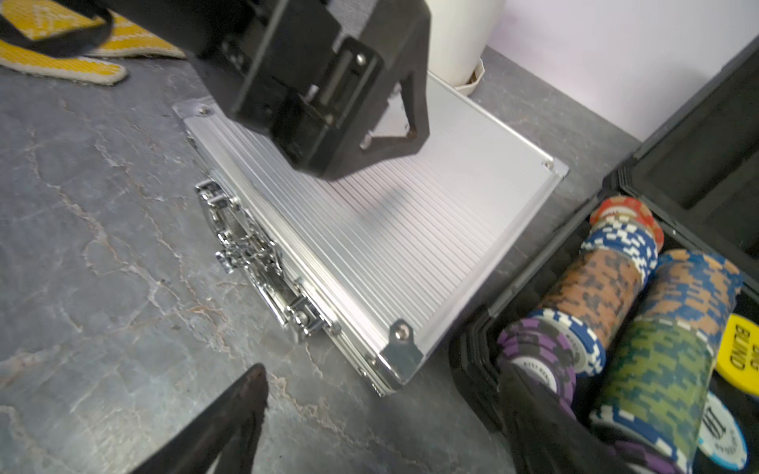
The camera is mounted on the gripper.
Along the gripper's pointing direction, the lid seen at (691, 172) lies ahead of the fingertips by 5.8 inches.
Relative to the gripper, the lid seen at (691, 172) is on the right.
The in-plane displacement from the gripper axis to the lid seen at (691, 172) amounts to 9.7 inches to the right and 1.3 inches up.
